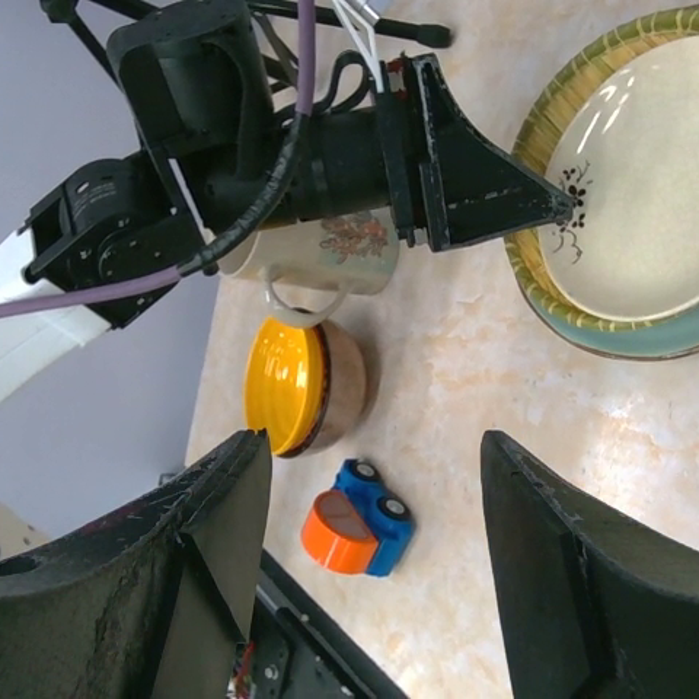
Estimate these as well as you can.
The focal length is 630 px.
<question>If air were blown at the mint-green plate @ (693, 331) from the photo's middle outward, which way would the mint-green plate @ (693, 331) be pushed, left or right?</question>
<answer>right</answer>
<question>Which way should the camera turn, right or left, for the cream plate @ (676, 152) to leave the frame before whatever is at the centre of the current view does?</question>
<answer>left</answer>
